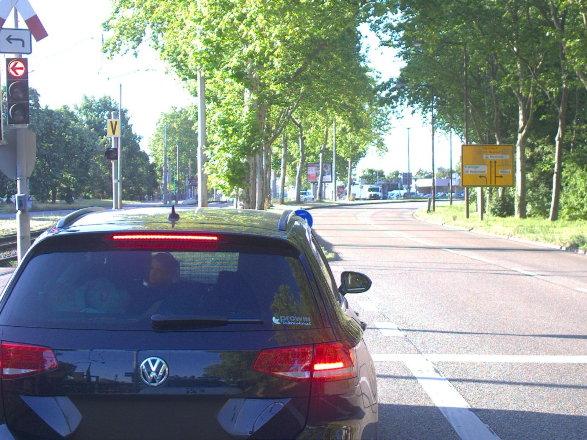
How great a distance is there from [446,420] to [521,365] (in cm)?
306

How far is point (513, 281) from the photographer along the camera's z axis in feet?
76.0

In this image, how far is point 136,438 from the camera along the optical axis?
476cm

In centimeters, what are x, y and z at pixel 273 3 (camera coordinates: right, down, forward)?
(-56, -603, 3518)

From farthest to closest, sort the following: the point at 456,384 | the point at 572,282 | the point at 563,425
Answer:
the point at 572,282 > the point at 456,384 > the point at 563,425

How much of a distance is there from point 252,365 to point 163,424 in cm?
41

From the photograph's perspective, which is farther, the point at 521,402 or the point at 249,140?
the point at 249,140

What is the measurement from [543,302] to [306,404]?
14.6 meters

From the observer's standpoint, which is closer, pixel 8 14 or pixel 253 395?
pixel 253 395

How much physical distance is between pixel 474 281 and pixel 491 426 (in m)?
14.6

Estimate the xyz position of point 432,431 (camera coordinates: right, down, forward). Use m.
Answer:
(0.92, 1.39, 8.31)

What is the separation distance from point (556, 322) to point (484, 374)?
4.90 m

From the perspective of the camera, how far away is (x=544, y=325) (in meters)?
15.2

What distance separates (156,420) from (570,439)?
4057mm

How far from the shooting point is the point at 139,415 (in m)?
4.74

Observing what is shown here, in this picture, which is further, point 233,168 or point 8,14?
point 233,168

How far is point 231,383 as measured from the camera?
4.74 meters

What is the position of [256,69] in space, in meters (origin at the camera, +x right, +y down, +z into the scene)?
(-1.20, -4.93, 41.27)

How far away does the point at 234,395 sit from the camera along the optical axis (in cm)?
473

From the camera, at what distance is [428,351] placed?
1232 centimetres

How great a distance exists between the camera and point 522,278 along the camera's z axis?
24.3m

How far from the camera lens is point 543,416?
350 inches

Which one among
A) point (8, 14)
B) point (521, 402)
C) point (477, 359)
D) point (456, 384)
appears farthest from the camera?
point (8, 14)
